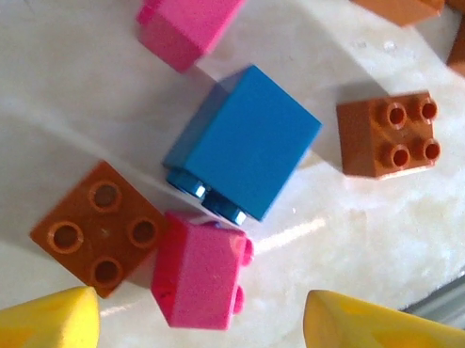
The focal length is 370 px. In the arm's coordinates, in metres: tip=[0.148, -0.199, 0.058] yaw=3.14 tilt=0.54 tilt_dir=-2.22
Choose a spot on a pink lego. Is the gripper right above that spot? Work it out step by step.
Pink lego: at (200, 273)
Going straight down, the gripper lands at: (181, 284)
Gap right in the image ≈ 0.006 m
Gap up in the image ≈ 0.003 m
Image right, in the arm's axes = (cos(yaw), sin(yaw)) = (cos(3.14), sin(3.14)) = (-1.000, 0.002)
Image up, in the arm's axes = (-sin(yaw), cos(yaw)) = (-0.002, -1.000)
Move = gap right × image right + gap up × image up = 0.006 × (-1.000, 0.002) + 0.003 × (-0.002, -1.000) = (-0.006, -0.003) m
New position = tip + move = (0.148, -0.199) + (-0.006, -0.003) = (0.142, -0.202) m
Length of the move = √((-0.006)² + (-0.003)²) = 0.007 m
Lined up (within 0.02 m)? 0.007 < 0.02, so yes
